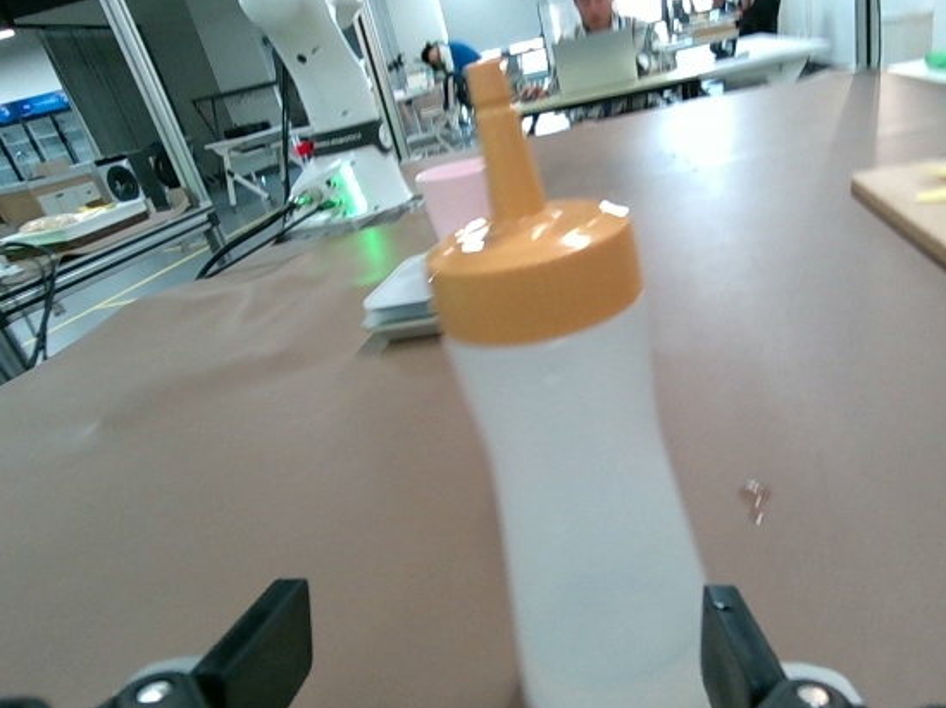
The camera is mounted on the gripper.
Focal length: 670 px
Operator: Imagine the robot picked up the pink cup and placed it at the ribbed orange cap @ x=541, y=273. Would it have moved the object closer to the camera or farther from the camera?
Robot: closer
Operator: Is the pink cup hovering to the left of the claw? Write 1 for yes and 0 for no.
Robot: 1
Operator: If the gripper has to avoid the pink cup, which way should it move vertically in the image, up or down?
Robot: down
